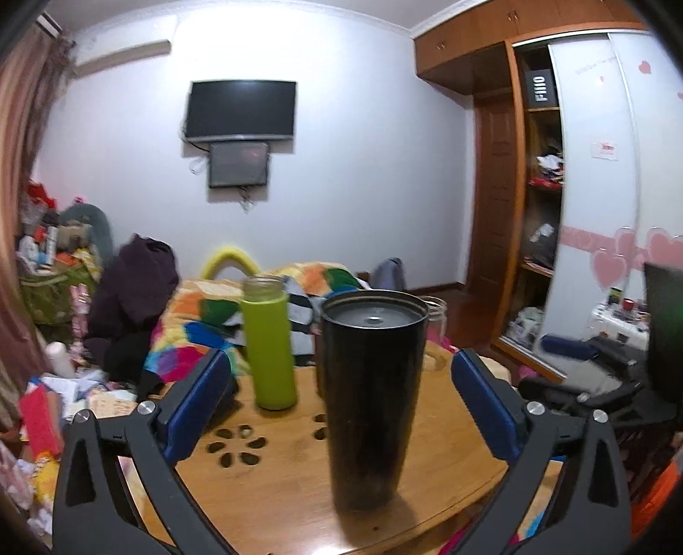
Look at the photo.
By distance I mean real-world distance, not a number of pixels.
Please determine how far apart the spot at pixel (165, 83) and the spot at pixel (388, 253) are. Reply in plain English.
distance from the spot at pixel (165, 83) to the spot at pixel (388, 253) is roughly 218.4 centimeters
In the actual world, the spot at pixel (274, 360) is how far from the spot at pixel (163, 306)? Reply in plain English.
Taking depth into account, the spot at pixel (274, 360) and the spot at pixel (163, 306) are 69.4 centimeters apart.
How far is the spot at pixel (541, 277) from the spot at pixel (303, 140)? Reply in plain English.
The vector from the spot at pixel (541, 277) to the spot at pixel (303, 140) has a length of 192.4 centimeters.
